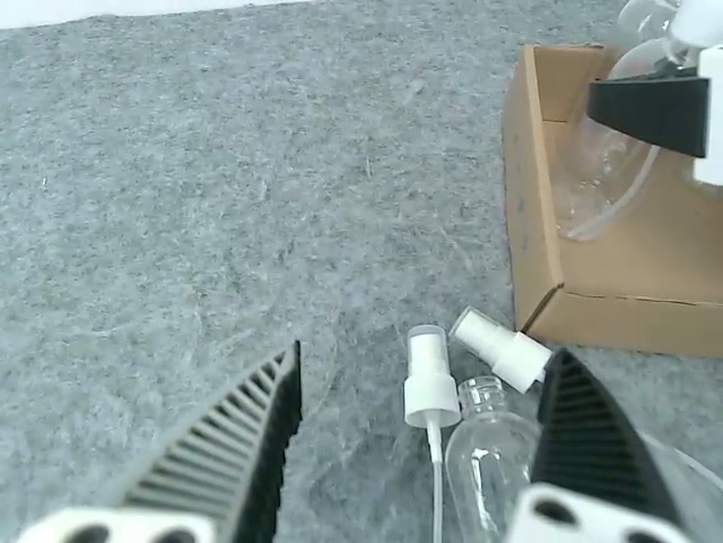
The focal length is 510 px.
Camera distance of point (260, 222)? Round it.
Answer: About 11in from the camera.
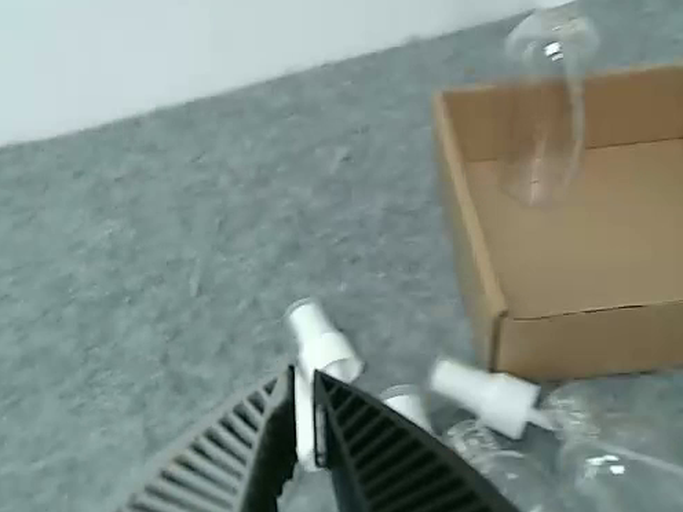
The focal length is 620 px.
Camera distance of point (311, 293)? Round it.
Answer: About 12in from the camera.
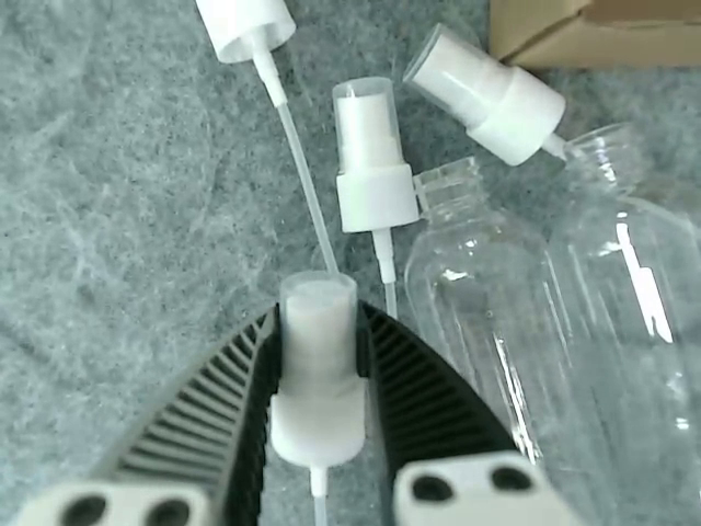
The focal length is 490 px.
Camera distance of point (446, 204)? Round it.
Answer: About 6in from the camera.
